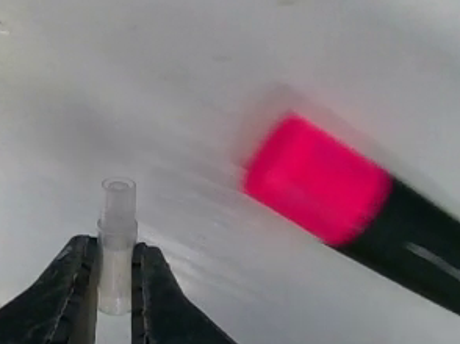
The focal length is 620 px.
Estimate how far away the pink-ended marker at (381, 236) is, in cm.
17.9
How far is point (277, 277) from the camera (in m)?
0.19
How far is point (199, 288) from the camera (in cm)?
19.2
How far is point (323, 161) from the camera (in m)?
0.16
